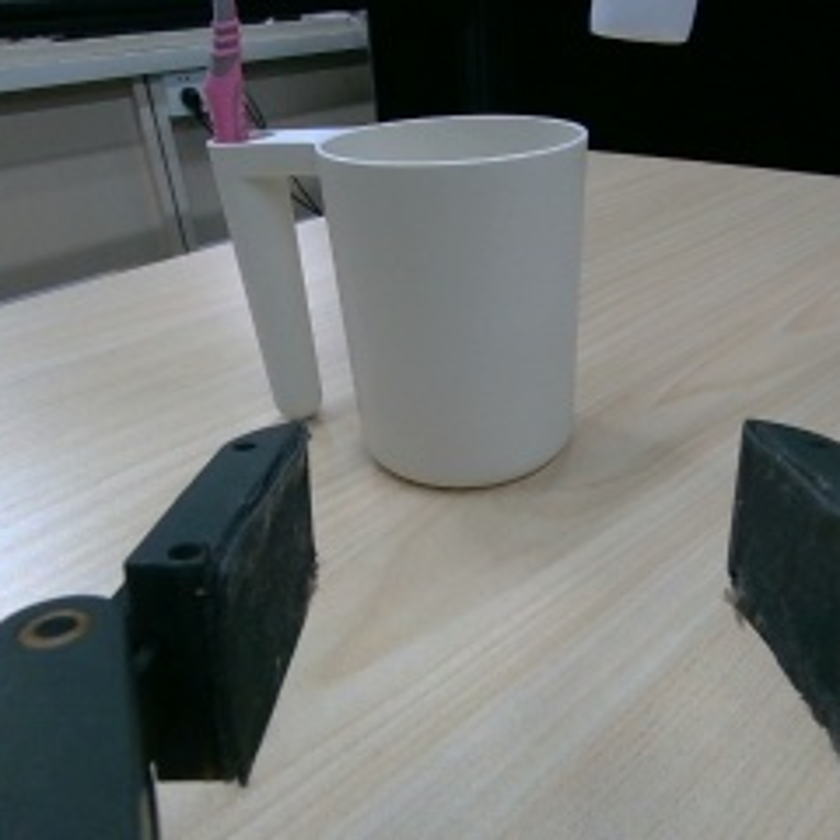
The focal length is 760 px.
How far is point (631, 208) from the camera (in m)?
0.503
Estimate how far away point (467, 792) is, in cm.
14.6
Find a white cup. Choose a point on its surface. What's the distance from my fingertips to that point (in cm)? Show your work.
Where the fingertips would meet: pixel (530, 471), depth ~ 11.4 cm
White cup: pixel (453, 190), depth ~ 18.3 cm
Ahead = object depth - fingertip depth = 18.3 - 11.4 = 6.9 cm
Right of the fingertips ~ -1.3 cm
Down from the fingertips ~ -6.3 cm
Total distance = sqrt(ahead**2 + right**2 + down**2) = sqrt(6.9**2 + (-1.3)**2 + (-6.3)**2) = 9.4 cm
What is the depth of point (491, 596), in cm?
19.3
